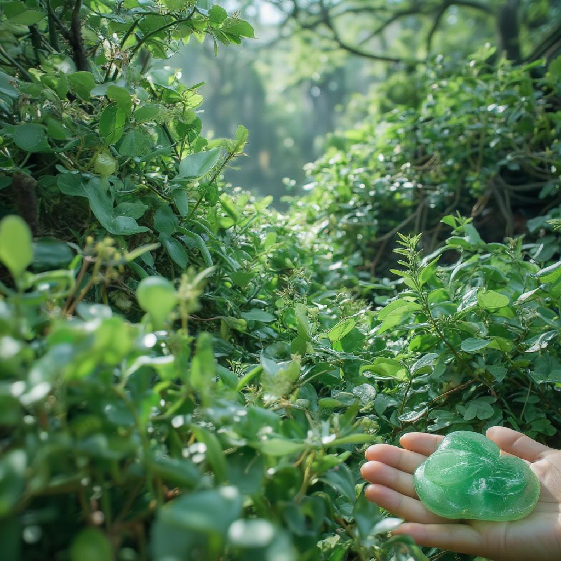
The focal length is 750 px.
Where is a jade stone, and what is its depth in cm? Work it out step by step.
Pixel: (475, 481)
Opposite edges: (415, 469), (538, 494)
Apparent size = √((538 − 415)² + (494 − 469)²) = 126 px
Actual size ≈ 9.3 cm
Distance from the camera = focal length × actual size / apparent size = 750 × 9.3 / 126 = 55.4 cm
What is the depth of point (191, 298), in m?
0.404
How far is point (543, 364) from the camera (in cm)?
62.1
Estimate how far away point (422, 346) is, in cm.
66.1
